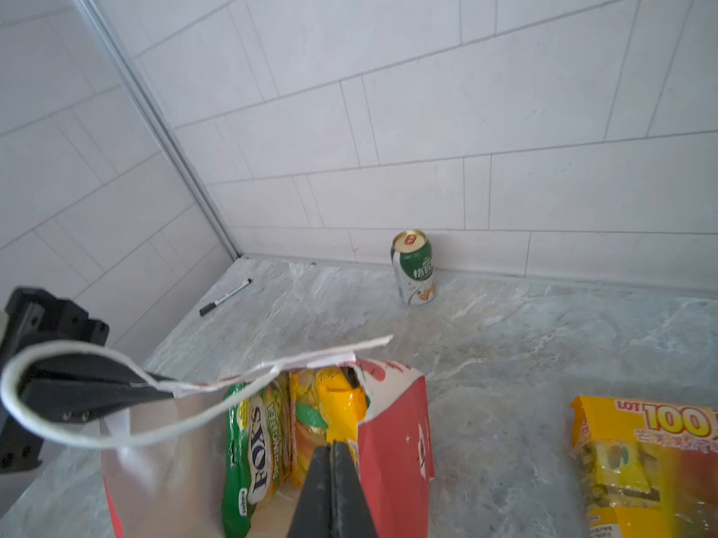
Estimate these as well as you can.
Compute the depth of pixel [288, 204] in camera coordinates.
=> ~69 cm.
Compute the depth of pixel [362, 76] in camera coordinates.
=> ~46 cm.
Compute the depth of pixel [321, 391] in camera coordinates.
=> ~31 cm.
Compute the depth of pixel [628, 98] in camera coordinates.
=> ~37 cm.
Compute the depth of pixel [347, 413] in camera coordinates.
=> ~28 cm.
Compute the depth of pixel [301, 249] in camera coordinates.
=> ~77 cm.
